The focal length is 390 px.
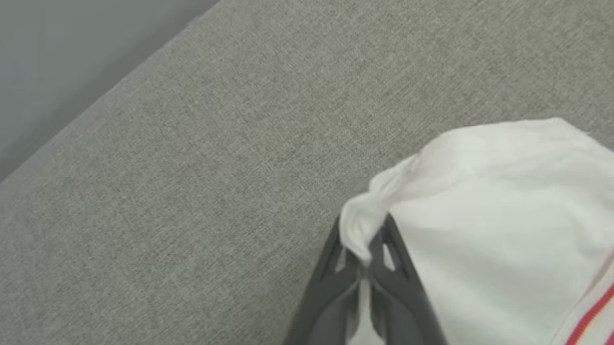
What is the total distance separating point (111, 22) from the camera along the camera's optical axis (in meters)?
0.421

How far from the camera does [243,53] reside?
0.676 feet

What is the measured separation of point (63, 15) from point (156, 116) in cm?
26.8

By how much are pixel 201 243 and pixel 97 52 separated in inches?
14.02

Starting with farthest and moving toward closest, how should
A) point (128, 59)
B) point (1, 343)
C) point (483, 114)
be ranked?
point (128, 59) > point (1, 343) > point (483, 114)

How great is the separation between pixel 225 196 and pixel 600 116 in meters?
0.165

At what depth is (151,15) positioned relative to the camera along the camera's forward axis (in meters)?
0.440

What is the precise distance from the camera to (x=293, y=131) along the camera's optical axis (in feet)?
0.591

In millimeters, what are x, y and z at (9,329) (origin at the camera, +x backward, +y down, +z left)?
(-184, 72, 137)

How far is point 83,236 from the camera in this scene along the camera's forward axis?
7.47 inches

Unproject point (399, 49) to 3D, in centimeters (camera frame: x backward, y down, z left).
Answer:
(-18.1, -5.8, -4.4)

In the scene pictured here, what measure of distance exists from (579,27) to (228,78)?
0.550ft

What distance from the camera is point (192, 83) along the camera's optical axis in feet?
0.684

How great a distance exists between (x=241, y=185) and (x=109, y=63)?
1.182ft

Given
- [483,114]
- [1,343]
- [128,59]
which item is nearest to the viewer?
[483,114]

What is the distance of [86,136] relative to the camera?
0.219 metres

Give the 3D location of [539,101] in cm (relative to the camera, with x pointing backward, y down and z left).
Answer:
(-15.8, -3.1, -10.0)

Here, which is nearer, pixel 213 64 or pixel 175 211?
pixel 175 211

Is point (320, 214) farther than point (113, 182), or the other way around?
point (113, 182)

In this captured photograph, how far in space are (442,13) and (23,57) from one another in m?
0.401

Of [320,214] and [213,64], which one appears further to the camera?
[213,64]

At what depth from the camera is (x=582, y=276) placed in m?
0.132

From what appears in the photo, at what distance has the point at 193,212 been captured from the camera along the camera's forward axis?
0.179 m
